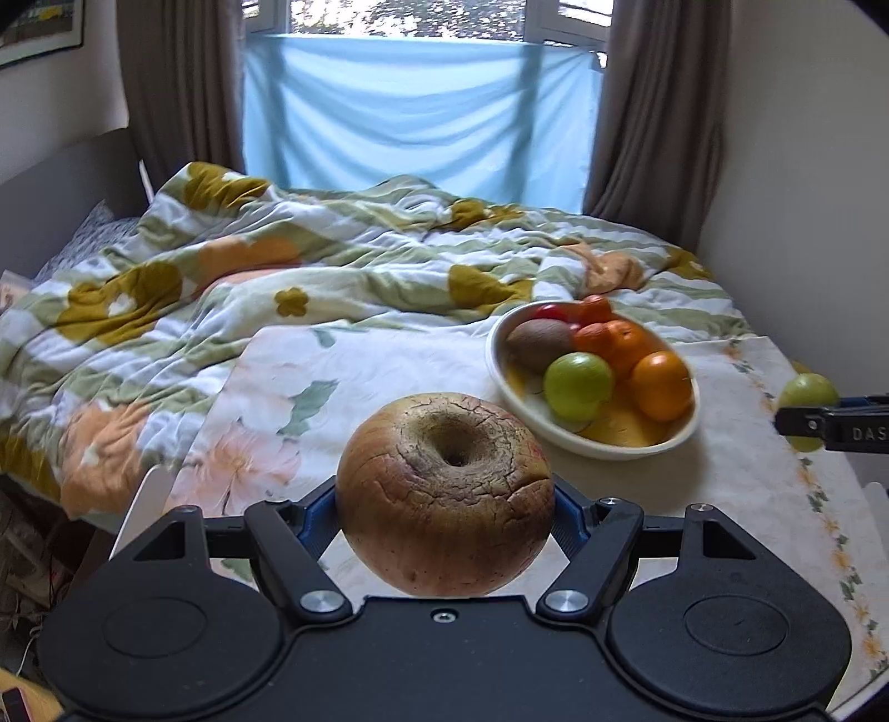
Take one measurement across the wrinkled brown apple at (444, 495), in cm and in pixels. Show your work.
Real size ≈ 6.0 cm
Endpoints: (336, 495), (553, 495)
Apparent size = 553 − 336 = 217 px
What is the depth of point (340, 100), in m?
1.192
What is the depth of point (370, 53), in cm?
107.4
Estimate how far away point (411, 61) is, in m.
1.102
